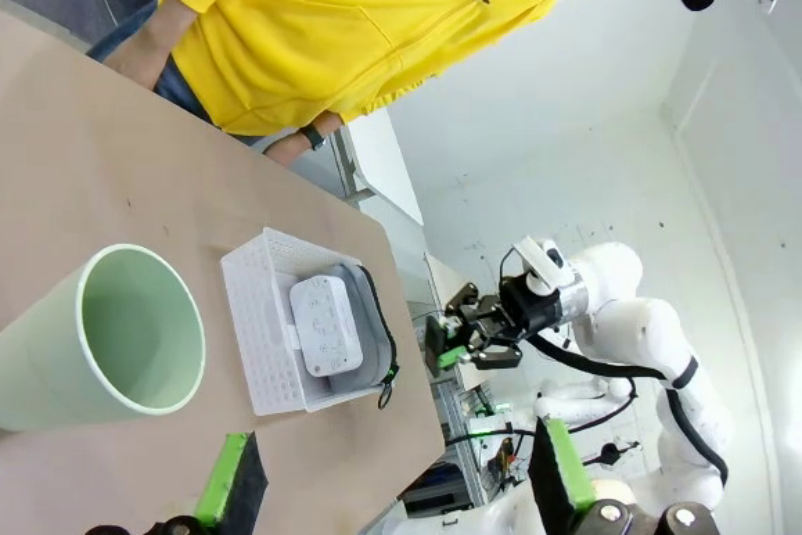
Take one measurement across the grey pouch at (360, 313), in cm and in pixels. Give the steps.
Physical size ≈ 17.7 cm
Edge pixels: (359, 267), (364, 389)
Size in pixels = √((364 − 359)² + (389 − 267)²) = 122 px
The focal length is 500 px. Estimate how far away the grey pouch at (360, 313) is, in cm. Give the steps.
Depth = focal length × physical size / size in pixels = 500 × 17.7 / 122 = 72.5 cm
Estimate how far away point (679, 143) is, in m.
3.104
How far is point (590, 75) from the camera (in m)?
2.689
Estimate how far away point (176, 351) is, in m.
0.272
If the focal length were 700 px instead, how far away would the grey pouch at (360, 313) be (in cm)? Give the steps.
Depth = focal length × physical size / size in pixels = 700 × 17.7 / 122 = 101.6 cm
